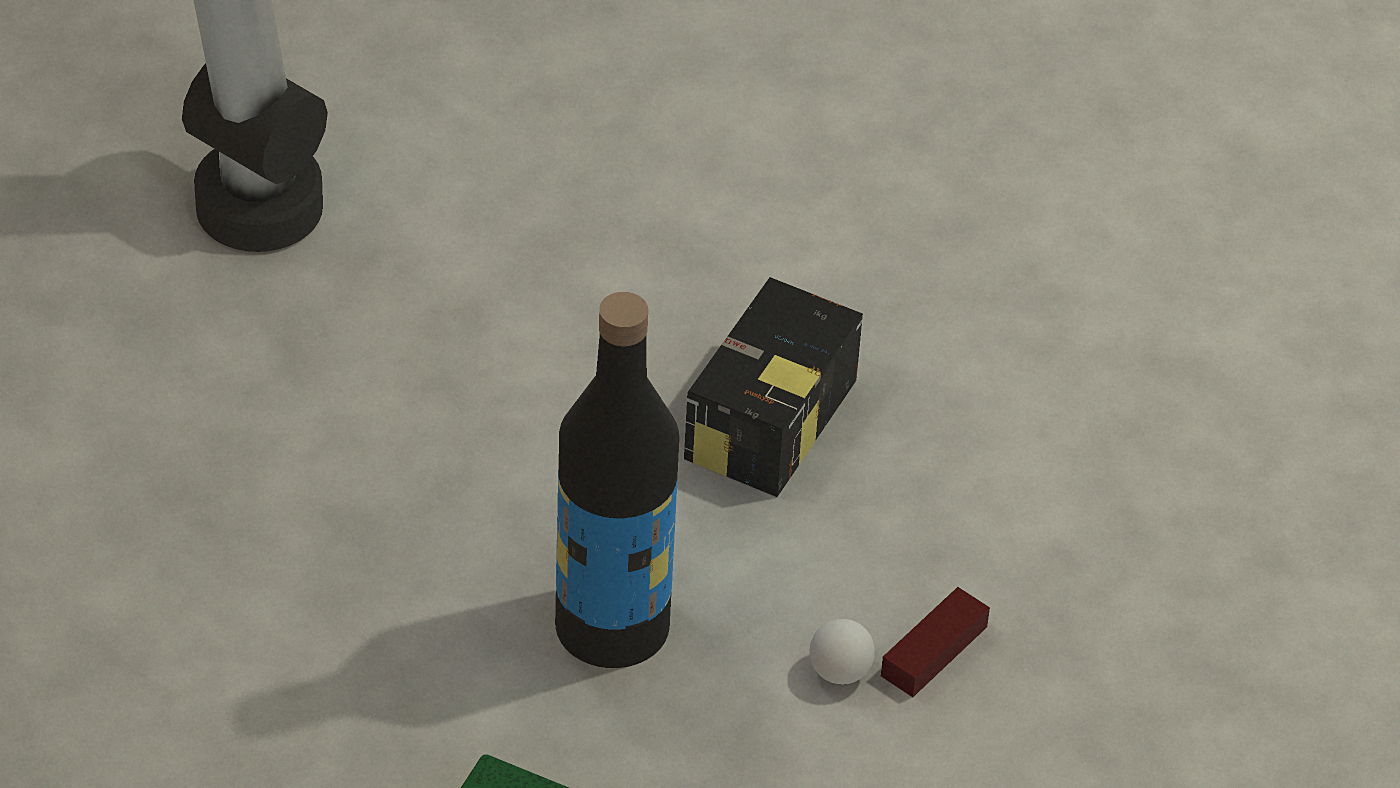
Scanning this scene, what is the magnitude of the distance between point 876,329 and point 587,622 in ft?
1.215

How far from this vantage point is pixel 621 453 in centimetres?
270.5

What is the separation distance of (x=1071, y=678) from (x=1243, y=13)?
2.218 ft

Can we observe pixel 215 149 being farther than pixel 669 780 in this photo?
Yes

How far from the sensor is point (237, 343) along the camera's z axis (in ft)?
9.953

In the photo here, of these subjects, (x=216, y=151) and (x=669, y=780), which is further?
(x=216, y=151)

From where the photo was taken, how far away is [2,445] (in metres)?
2.961

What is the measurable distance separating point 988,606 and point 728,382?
235 mm

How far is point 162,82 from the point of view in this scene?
10.530 feet

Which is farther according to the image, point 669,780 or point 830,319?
point 830,319

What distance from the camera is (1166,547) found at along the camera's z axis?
293.9cm

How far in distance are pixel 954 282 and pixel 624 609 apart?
1.423 ft

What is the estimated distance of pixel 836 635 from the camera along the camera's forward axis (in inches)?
111.05

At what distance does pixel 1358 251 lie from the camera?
3.138 metres

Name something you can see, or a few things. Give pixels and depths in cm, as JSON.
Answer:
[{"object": "bottle", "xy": [616, 502], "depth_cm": 272.8}, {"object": "block", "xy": [935, 642], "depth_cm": 284.8}]

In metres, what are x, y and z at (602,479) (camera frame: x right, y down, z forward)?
(-0.061, 0.053, 2.714)

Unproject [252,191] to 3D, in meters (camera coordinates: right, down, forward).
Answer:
(-0.317, -0.143, 3.072)

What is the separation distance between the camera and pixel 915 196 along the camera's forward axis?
315.8cm
